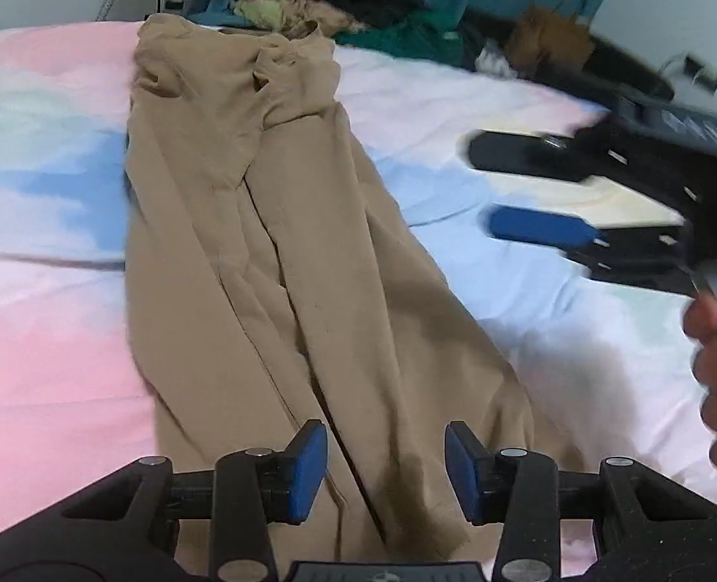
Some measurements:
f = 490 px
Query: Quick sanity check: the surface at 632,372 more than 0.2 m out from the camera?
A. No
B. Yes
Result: B.
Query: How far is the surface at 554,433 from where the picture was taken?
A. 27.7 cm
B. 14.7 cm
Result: A.
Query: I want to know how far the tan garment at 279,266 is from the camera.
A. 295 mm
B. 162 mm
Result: A.
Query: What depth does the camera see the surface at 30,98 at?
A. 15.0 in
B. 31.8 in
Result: A.
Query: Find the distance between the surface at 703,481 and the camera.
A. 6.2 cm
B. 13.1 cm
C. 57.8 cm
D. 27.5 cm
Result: D.
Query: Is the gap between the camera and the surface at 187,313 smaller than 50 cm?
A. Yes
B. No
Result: A.
